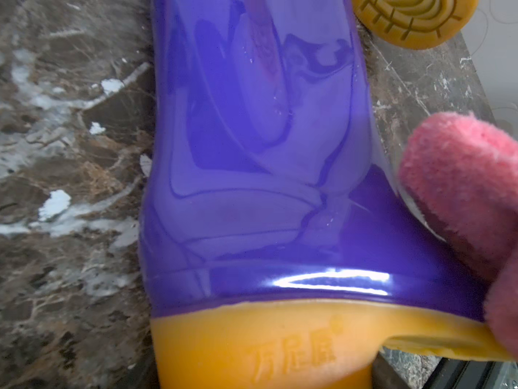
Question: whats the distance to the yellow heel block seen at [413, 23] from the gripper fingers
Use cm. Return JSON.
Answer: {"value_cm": 32.3}

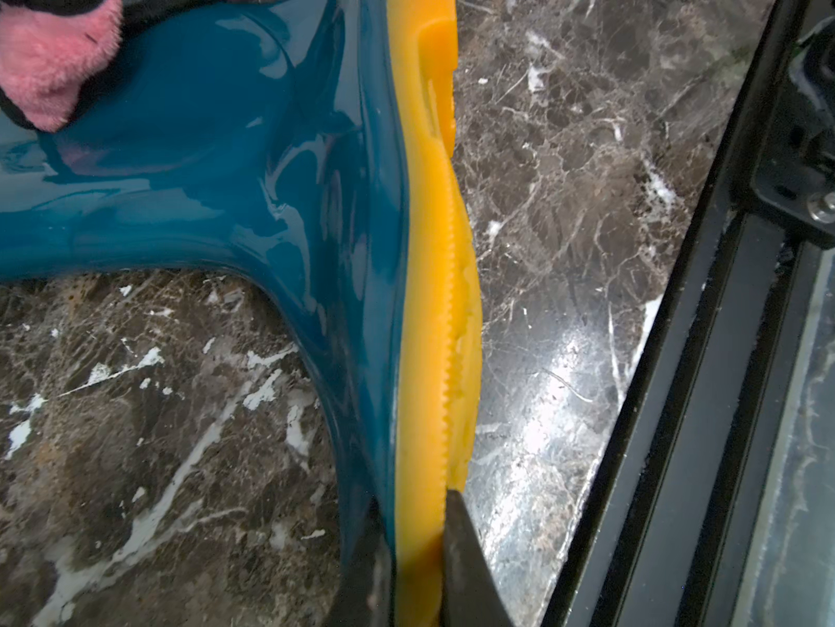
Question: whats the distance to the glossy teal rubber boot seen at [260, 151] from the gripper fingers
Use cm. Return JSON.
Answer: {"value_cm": 14.6}

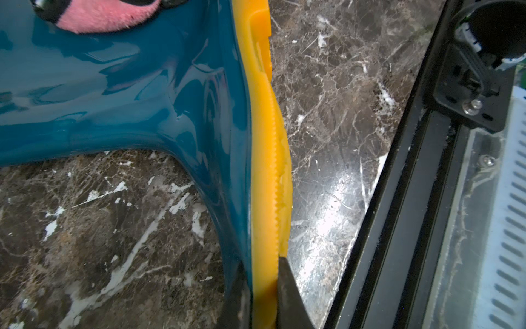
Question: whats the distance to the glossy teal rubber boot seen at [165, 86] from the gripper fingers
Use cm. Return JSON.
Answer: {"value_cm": 16.1}

